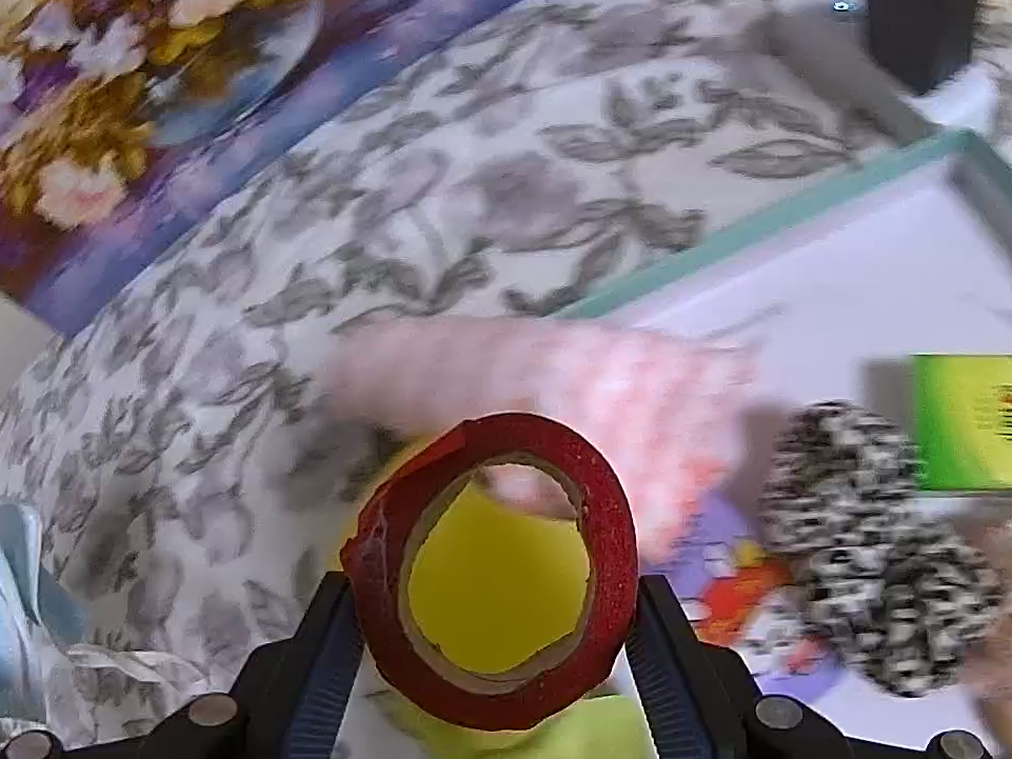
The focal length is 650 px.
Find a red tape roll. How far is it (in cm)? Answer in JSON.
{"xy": [409, 503], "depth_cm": 11.5}
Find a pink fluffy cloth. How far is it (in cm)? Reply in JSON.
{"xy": [654, 399], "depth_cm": 22.1}
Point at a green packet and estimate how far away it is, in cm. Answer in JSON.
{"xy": [993, 418], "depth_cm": 16.6}
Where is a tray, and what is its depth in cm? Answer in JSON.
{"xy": [929, 246], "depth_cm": 21.5}
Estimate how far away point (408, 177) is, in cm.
36.3
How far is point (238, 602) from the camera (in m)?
0.326
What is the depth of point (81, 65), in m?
0.340
